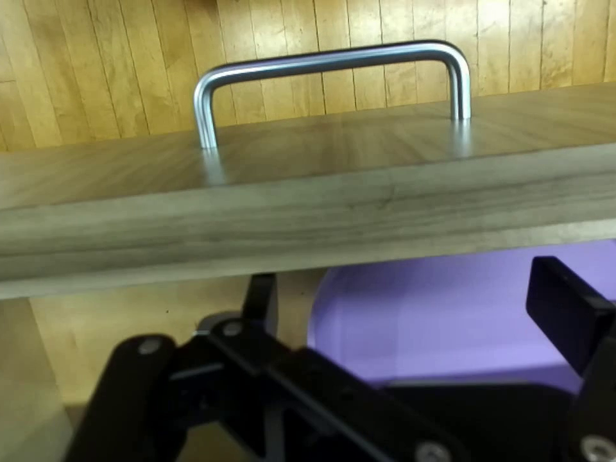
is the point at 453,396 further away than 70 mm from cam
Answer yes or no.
yes
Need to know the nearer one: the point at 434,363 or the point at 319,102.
point at 434,363
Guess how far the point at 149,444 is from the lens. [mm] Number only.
84
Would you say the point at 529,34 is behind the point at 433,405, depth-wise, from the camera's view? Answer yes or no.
yes
